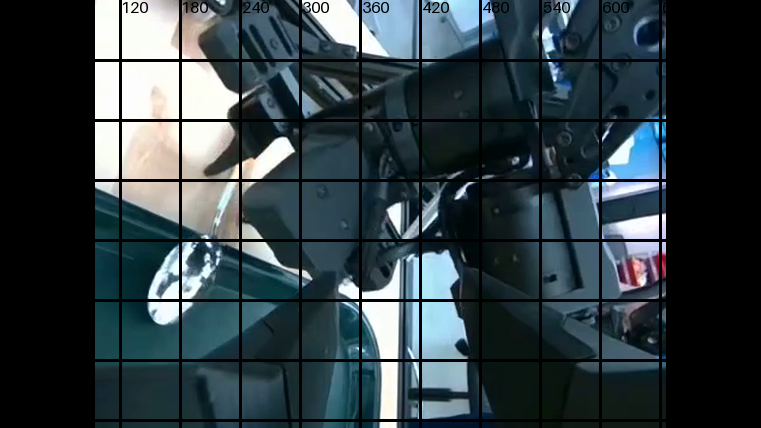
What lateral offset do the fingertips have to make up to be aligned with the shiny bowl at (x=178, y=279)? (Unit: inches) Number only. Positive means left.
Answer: +4.5
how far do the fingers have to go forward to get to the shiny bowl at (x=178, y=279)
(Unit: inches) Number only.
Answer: 3.7
